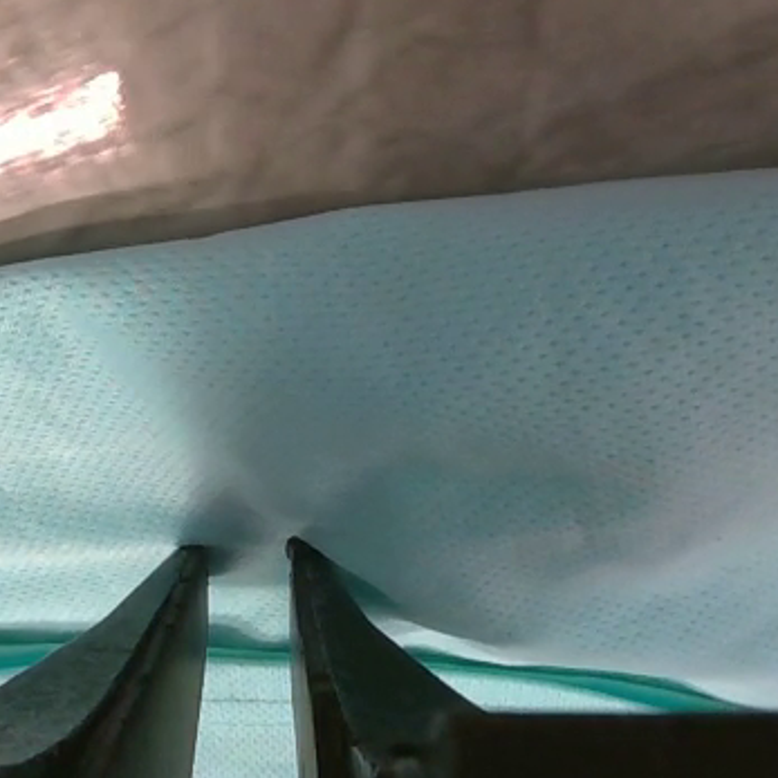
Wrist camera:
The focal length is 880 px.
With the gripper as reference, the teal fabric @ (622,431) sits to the right.
